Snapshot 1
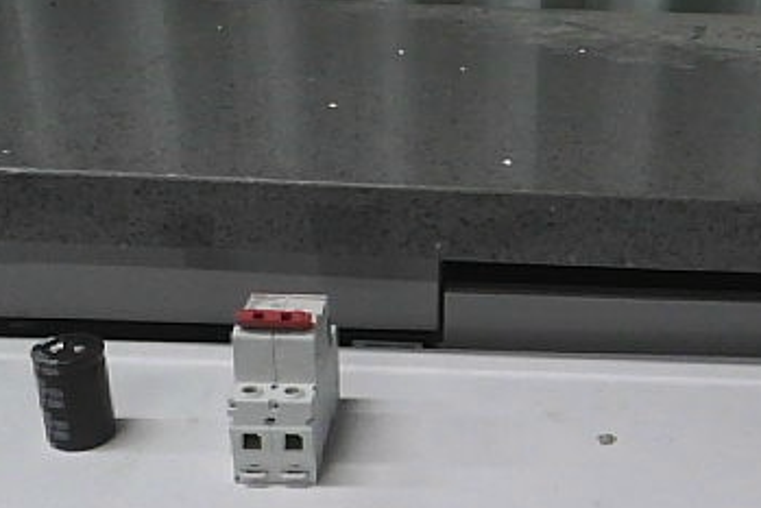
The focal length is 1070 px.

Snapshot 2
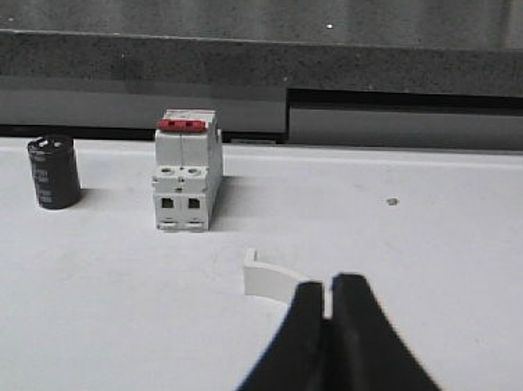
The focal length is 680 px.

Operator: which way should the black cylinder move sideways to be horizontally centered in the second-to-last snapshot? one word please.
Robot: Right.
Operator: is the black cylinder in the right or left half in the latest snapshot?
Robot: Left.
